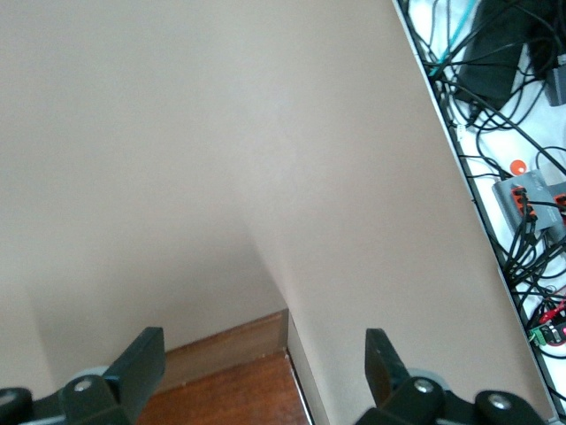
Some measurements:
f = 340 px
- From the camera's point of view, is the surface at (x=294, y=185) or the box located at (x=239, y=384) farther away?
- The surface at (x=294, y=185).
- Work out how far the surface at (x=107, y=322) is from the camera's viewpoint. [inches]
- Around 22.2 in.
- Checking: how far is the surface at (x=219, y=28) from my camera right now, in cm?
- Around 60.1 cm.
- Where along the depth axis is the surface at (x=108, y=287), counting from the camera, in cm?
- Around 56.9 cm.
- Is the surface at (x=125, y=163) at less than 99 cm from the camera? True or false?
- True.
